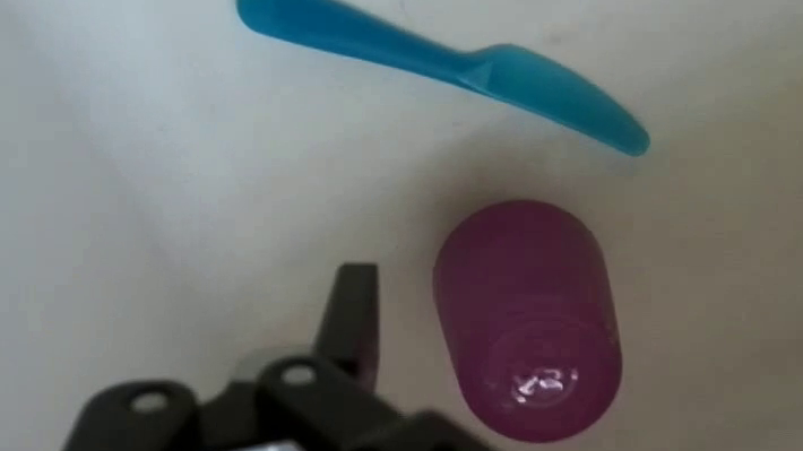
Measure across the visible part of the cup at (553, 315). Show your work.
Actual size: about 6.3 cm
Opposite edges: (447, 342), (612, 301)
Apparent size = sqrt((612 - 447)^2 + (342 - 301)^2) = 170 px
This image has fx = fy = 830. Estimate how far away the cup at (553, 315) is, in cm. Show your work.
Depth = focal length * actual size / apparent size = 830 * 6.3 / 170 = 30.8 cm
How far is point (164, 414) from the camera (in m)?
0.105
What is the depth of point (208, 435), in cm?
11.1
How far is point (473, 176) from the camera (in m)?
0.357
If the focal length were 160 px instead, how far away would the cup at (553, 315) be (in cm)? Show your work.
Depth = focal length * actual size / apparent size = 160 * 6.3 / 170 = 5.9 cm
